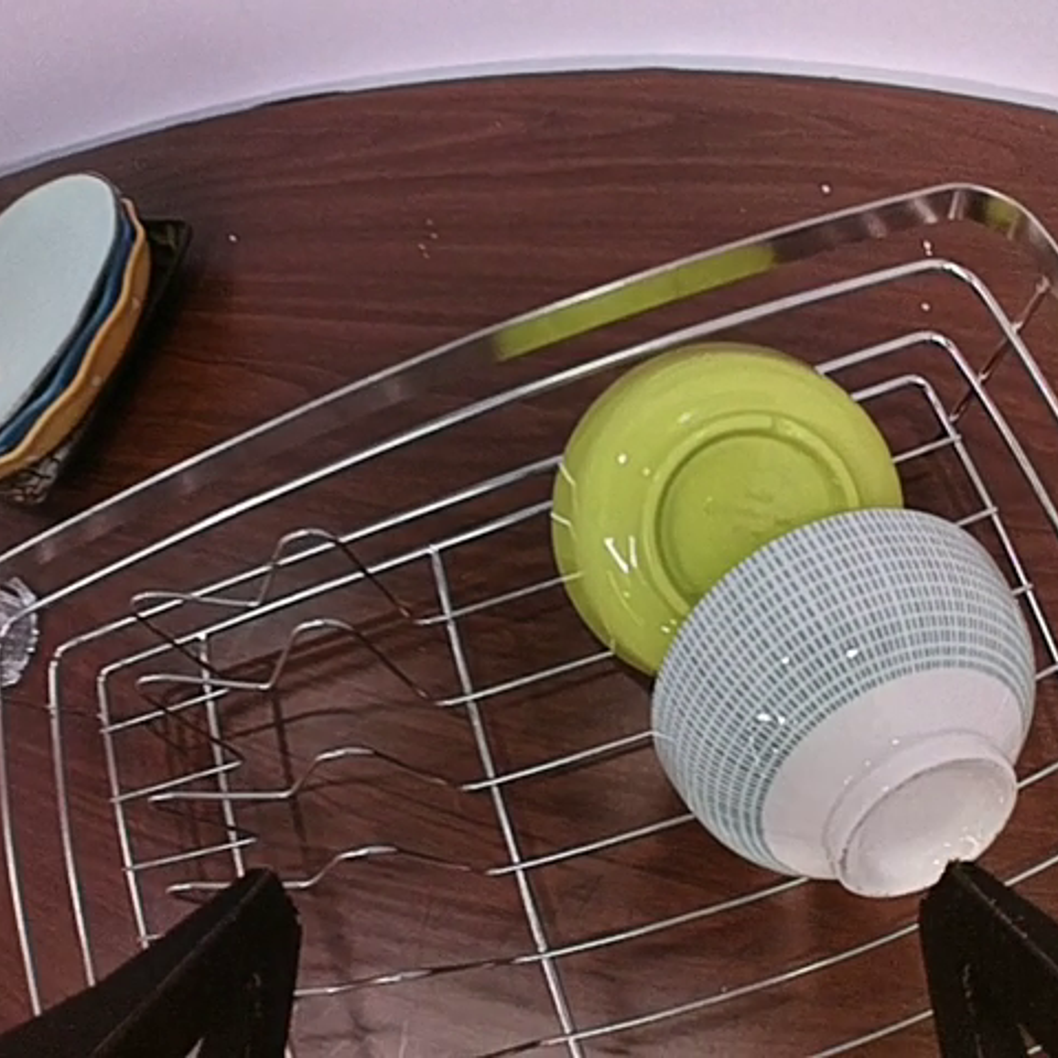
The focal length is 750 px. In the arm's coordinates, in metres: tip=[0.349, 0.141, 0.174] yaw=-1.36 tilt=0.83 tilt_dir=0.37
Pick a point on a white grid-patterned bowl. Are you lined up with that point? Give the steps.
White grid-patterned bowl: at (854, 695)
Going straight down, the gripper lands at: (691, 865)
Gap right in the image ≈ 0.044 m
Gap up in the image ≈ 0.040 m
Image right, in the arm's axes = (cos(yaw), sin(yaw)) = (cos(-1.36), sin(-1.36)) = (0.209, -0.978)
Image up, in the arm's axes = (-sin(yaw), cos(yaw)) = (0.978, 0.209)
Move = gap right × image right + gap up × image up = 0.044 × (0.209, -0.978) + 0.040 × (0.978, 0.209) = (0.048, -0.035) m
Target = tip + move = (0.349, 0.141) + (0.048, -0.035) = (0.397, 0.106) m
Length of the move = √(0.048² + (-0.035)²) = 0.059 m
Lined up (within 0.02 m)? 0.059 ≥ 0.02, so no
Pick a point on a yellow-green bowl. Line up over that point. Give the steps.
Yellow-green bowl: at (710, 486)
Going straight down, the gripper lands at: (691, 865)
Gap right in the image ≈ 0.015 m
Gap up in the image ≈ 0.098 m
Image right, in the arm's axes = (cos(yaw), sin(yaw)) = (cos(-1.36), sin(-1.36)) = (0.209, -0.978)
Image up, in the arm's axes = (-sin(yaw), cos(yaw)) = (0.978, 0.209)
Move = gap right × image right + gap up × image up = 0.015 × (0.209, -0.978) + 0.098 × (0.978, 0.209) = (0.099, 0.006) m
Target = tip + move = (0.349, 0.141) + (0.099, 0.006) = (0.448, 0.147) m
Length of the move = √(0.099² + 0.006²) = 0.099 m
Lined up already (within 0.02 m)? 0.099 ≥ 0.02, so no
